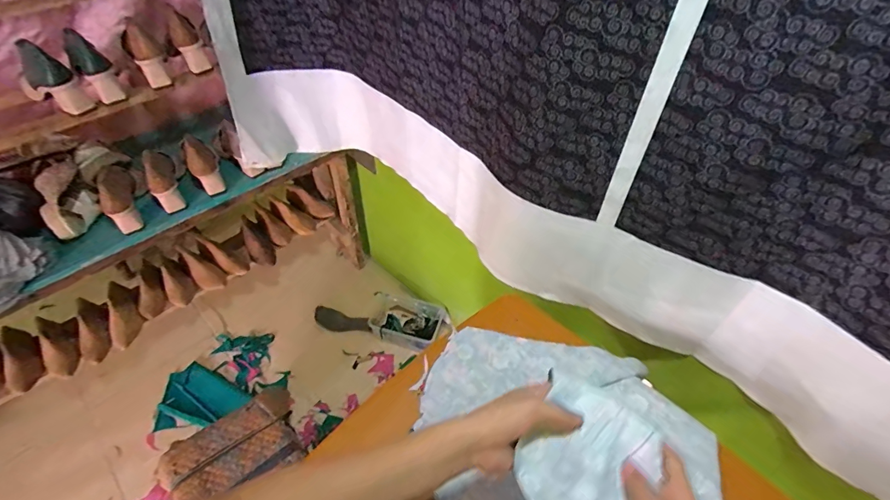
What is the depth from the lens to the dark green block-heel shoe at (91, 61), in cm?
93.5
